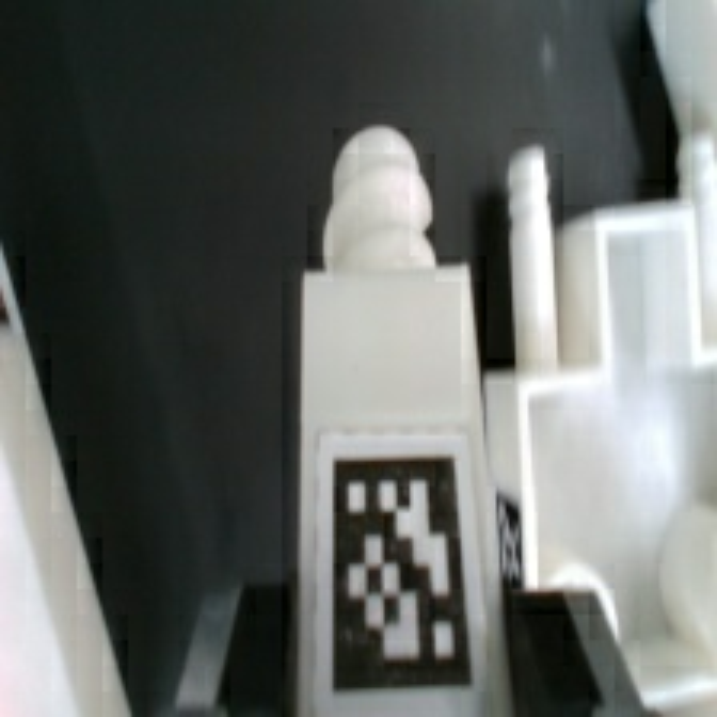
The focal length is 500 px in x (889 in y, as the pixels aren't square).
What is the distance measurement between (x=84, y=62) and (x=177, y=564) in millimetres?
106

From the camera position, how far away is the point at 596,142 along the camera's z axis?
0.678ft

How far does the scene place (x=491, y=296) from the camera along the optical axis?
200 mm

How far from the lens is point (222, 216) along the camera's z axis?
18.6 cm

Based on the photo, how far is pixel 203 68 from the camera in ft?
0.608

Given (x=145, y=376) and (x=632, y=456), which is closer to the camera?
(x=145, y=376)

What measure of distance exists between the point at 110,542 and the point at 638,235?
21.3cm

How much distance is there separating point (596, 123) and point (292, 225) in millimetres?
125

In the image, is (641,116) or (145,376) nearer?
(145,376)

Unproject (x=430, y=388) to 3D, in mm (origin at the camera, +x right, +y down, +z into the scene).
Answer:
(10, 3, 79)

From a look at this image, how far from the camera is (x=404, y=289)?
0.084 meters

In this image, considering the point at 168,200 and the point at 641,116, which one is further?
the point at 641,116

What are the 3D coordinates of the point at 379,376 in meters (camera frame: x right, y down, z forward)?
(0.002, 0.002, 0.080)

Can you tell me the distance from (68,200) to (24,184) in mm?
15

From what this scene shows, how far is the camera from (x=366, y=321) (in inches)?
3.24

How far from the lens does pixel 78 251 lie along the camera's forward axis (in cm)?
17.9

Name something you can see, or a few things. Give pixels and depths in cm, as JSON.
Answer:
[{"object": "tagged chair bar", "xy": [392, 385], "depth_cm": 7.9}]

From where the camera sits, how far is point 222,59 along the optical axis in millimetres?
186
